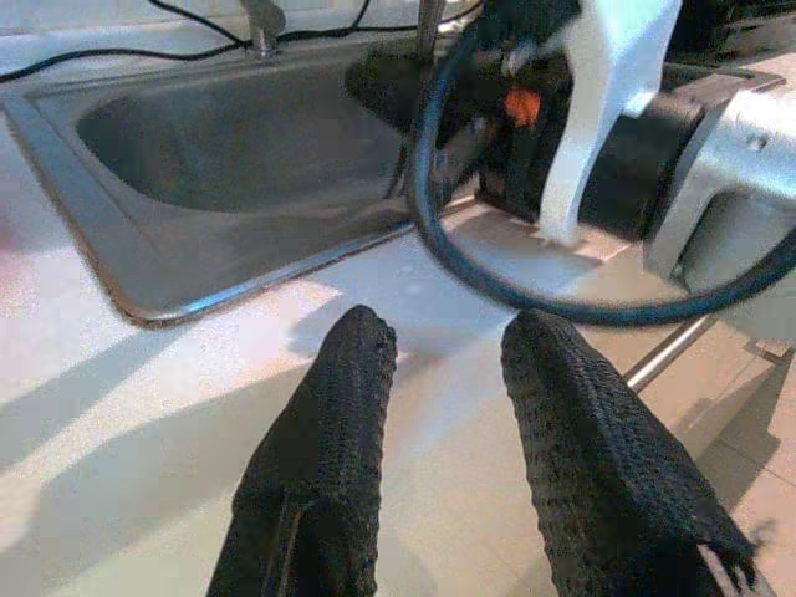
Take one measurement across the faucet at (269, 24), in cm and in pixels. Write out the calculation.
Real size: about 3.8 cm
Endpoints: (251, 29), (286, 20)
Apparent size = sqrt((286 - 251)^2 + (29 - 20)^2) = 36 px
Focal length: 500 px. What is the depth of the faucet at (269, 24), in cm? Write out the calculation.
Distance = focal length * real size / apparent size = 500 * 3.8 / 36 = 52.8 cm
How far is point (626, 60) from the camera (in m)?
0.126
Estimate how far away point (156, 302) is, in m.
0.170
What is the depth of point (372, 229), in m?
0.207
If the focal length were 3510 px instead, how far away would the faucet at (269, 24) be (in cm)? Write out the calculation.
Distance = focal length * real size / apparent size = 3510 * 3.8 / 36 = 370.5 cm
